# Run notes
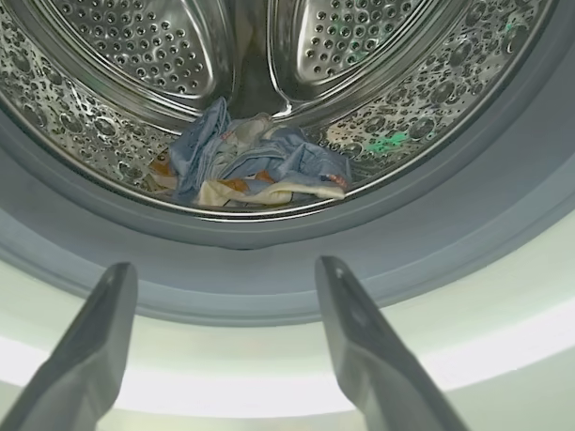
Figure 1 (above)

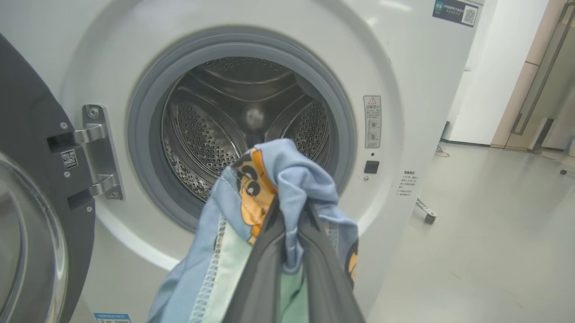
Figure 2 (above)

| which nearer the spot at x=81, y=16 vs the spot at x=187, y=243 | The spot at x=81, y=16. |
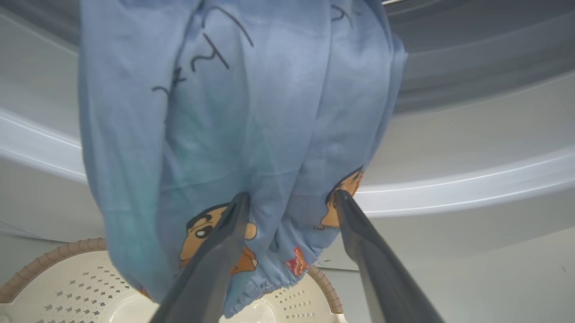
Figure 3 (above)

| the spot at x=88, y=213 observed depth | 0.200 m. |
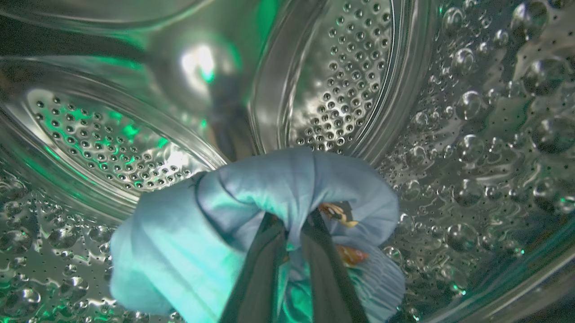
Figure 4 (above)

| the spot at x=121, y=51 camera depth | 0.204 m. |
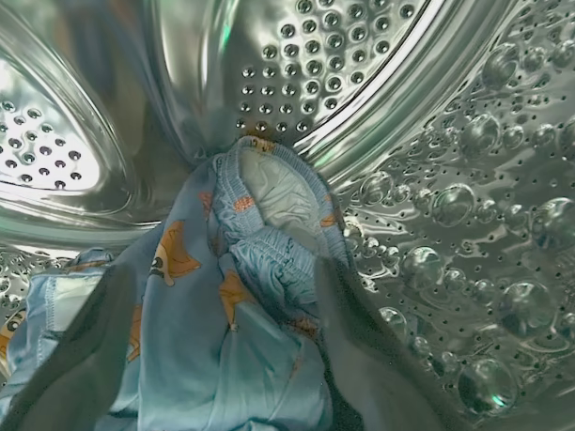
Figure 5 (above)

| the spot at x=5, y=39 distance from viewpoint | 0.242 m. |
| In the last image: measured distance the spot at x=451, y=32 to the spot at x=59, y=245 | 0.275 m. |
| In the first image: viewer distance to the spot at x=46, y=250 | 0.226 m. |
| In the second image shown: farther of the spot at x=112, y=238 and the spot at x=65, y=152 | The spot at x=112, y=238. |
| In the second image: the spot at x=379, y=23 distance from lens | 0.256 m. |
